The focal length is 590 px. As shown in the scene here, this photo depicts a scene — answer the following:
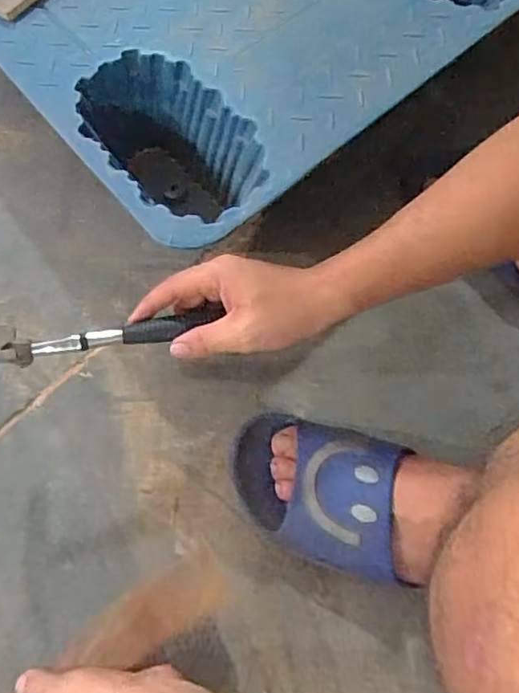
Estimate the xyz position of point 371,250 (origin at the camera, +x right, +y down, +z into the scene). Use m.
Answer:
(0.087, -0.079, 0.477)

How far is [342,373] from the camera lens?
66.1cm

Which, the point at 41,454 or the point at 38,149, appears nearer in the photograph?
the point at 41,454

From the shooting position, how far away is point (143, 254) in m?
0.67

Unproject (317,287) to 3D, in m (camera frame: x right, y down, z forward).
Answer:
(0.045, -0.052, 0.495)

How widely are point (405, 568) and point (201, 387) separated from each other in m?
0.23

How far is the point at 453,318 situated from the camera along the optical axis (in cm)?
67.7

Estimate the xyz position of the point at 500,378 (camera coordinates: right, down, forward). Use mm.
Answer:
(242, 21, 675)

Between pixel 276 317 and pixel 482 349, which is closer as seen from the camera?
pixel 276 317

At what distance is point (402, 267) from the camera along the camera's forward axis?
47.7 cm

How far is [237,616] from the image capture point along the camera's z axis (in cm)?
59.4

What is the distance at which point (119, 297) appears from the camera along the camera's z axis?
25.90 inches

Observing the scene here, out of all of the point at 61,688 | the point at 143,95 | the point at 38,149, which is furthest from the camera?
the point at 38,149

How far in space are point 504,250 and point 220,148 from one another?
31.0cm

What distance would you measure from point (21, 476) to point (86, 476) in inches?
2.56

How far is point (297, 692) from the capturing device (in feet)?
1.93

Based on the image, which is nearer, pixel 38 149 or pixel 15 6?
pixel 15 6

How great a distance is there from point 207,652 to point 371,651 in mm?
140

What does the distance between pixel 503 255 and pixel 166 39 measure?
0.41 meters

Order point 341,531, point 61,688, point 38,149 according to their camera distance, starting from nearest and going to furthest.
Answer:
point 61,688, point 341,531, point 38,149

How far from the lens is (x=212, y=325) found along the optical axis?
49.8 centimetres

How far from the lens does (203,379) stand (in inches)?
25.42

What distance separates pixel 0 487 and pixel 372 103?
21.13 inches
